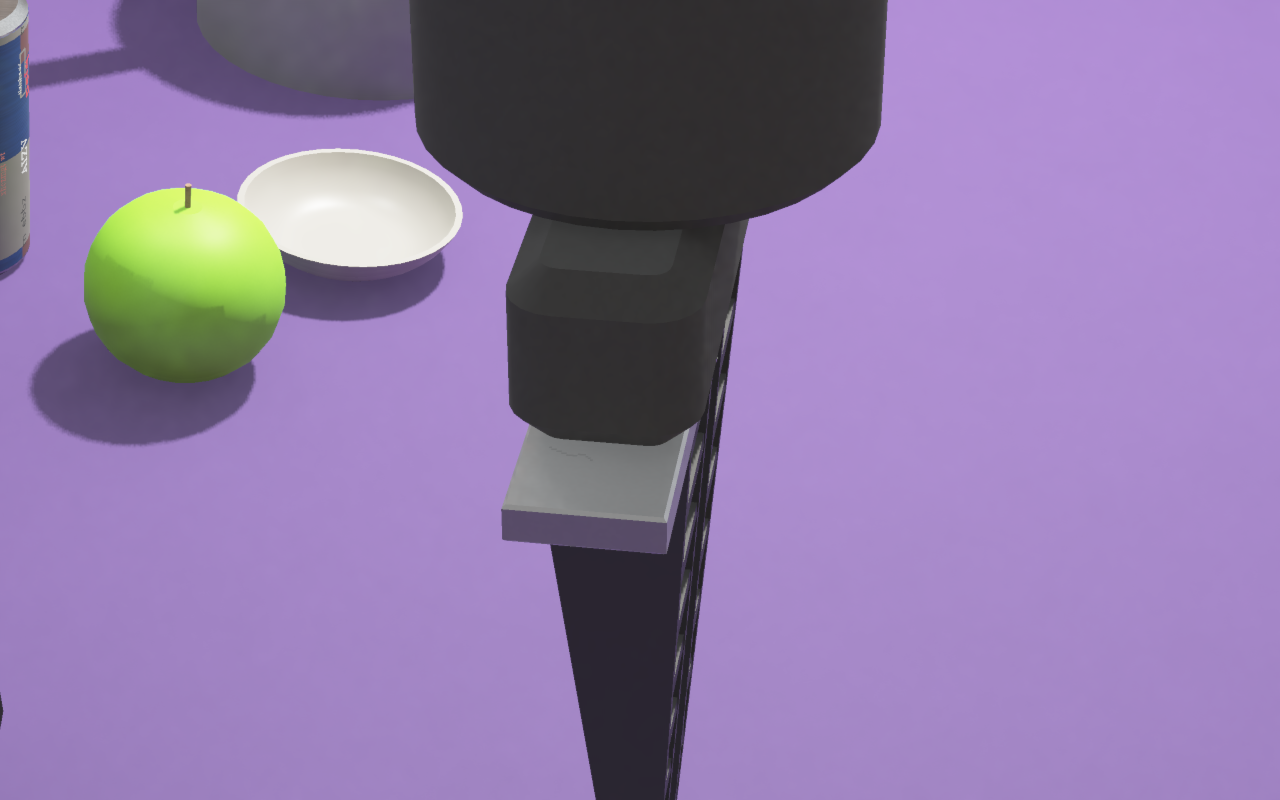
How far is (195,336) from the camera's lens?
105.3 centimetres

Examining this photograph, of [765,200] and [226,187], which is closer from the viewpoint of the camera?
[765,200]

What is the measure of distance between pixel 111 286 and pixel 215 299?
0.042 meters

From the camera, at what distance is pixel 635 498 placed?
355 mm

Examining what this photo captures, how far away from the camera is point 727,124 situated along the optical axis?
351 mm

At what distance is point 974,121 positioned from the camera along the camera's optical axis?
4.494 ft

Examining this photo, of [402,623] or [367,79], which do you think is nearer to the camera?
[402,623]

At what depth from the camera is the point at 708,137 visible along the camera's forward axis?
35.1cm

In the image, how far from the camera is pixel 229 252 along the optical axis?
3.462 feet

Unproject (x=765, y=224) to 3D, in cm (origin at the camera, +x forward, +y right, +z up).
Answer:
(125.9, 6.0, 8.3)

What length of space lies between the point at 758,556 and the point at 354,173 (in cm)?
29.8

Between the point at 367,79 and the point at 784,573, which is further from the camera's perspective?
the point at 367,79

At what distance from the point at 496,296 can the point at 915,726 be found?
30.9cm

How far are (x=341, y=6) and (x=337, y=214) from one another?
0.408 ft

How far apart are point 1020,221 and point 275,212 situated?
0.363m

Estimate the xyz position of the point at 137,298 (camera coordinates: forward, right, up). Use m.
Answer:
(1.048, -0.199, 0.040)

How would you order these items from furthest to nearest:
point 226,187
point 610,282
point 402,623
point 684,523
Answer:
point 226,187, point 402,623, point 684,523, point 610,282

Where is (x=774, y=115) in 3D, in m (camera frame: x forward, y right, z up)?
(0.353, 0.018, 0.038)

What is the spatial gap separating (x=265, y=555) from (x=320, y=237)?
0.225m

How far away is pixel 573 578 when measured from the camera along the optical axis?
15.53 inches

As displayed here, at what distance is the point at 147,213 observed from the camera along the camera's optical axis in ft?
3.480

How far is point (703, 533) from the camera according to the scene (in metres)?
0.436

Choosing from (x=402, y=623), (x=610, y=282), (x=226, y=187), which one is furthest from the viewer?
(x=226, y=187)
